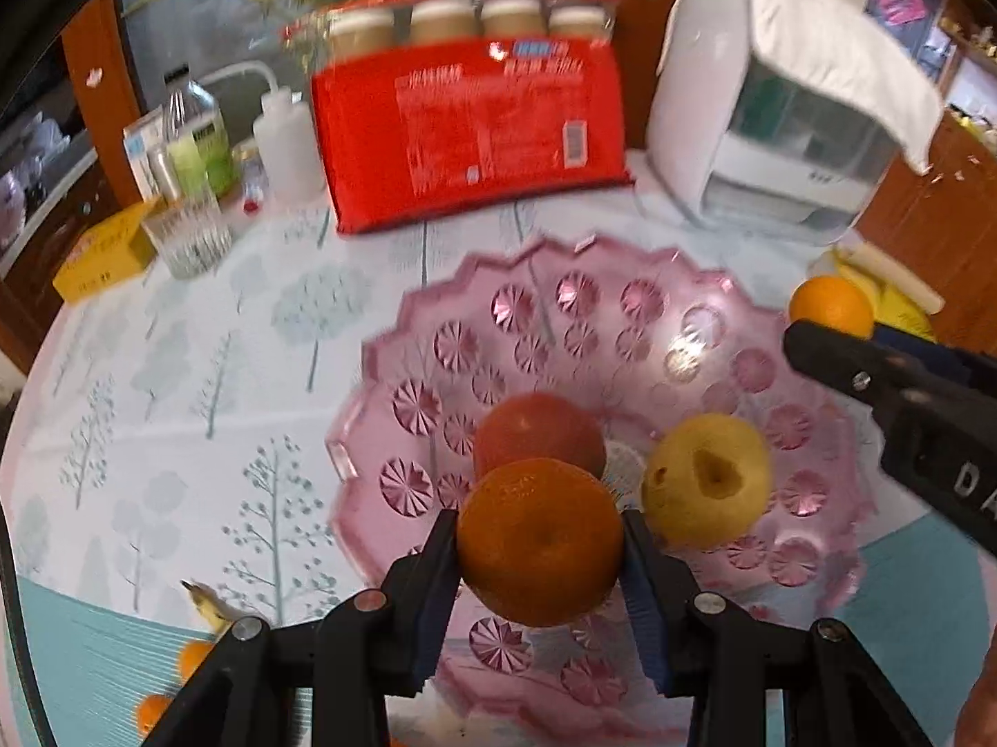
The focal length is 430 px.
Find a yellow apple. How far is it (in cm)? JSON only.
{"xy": [709, 489], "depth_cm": 19.0}
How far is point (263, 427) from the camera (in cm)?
24.3
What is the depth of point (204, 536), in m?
0.202
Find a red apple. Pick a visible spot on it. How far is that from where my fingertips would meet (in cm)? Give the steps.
Where the fingertips would meet: pixel (532, 525), depth ≈ 13.1 cm
Red apple: pixel (539, 430), depth ≈ 18.9 cm
Forward = object depth - fingertip depth = 18.9 - 13.1 = 5.8 cm
Right of the fingertips ≈ 0.3 cm
Down from the fingertips ≈ -2.8 cm
Distance = √(forward² + right² + down²) = √(5.8² + 0.3² + (-2.8)²) = 6.4 cm
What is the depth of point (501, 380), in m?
0.250
